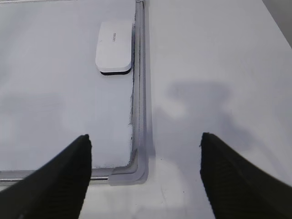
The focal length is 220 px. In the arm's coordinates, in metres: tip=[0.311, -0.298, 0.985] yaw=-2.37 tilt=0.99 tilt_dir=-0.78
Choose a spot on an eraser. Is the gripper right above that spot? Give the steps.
Eraser: pixel (115, 46)
Going straight down, the gripper lands at: (146, 203)
Gap right in the image ≈ -0.052 m
Gap up in the image ≈ 0.257 m
Image right, in the arm's axes = (cos(yaw), sin(yaw)) = (cos(-2.37), sin(-2.37)) = (-0.717, -0.697)
Image up, in the arm's axes = (-sin(yaw), cos(yaw)) = (0.697, -0.717)
Move = gap right × image right + gap up × image up = -0.052 × (-0.717, -0.697) + 0.257 × (0.697, -0.717) = (0.216, -0.148) m
Target = tip + move = (0.311, -0.298) + (0.216, -0.148) = (0.527, -0.446) m
Length of the move = √(0.216² + (-0.148)²) = 0.262 m
Lined up (within 0.02 m)? 0.262 ≥ 0.02, so no
